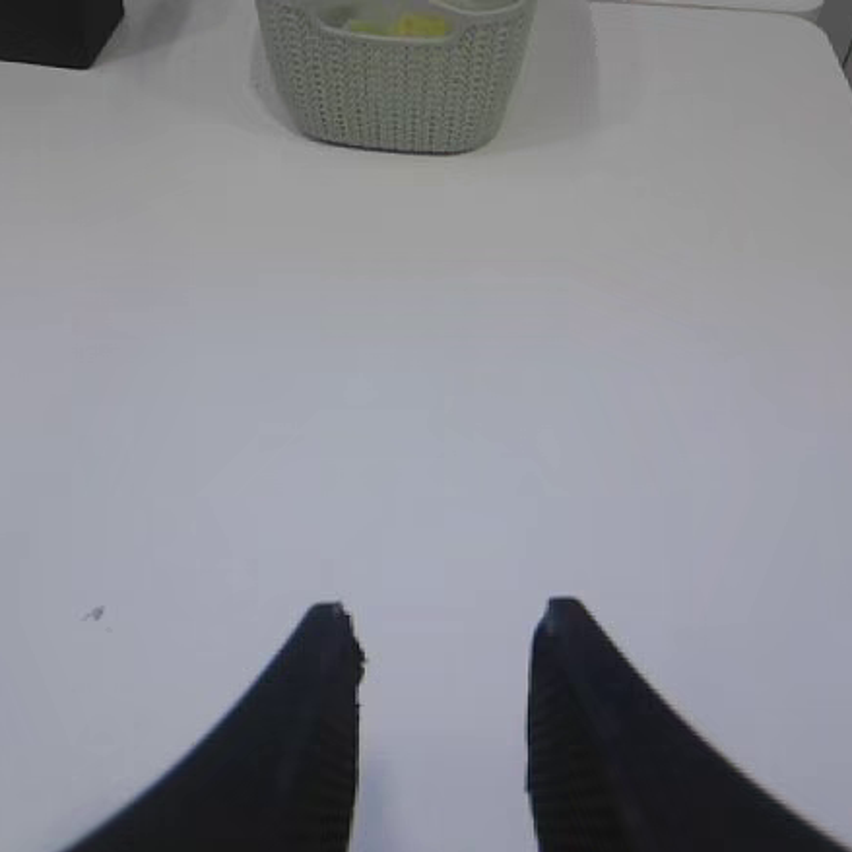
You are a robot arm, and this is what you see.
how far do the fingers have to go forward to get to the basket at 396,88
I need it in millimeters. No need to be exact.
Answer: 442 mm.
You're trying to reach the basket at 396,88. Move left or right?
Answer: Left.
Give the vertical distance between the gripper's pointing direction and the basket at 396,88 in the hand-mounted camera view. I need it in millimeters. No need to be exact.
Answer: Up by 27 mm.
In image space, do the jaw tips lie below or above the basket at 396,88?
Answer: Below.
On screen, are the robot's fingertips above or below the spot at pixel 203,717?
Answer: Above.
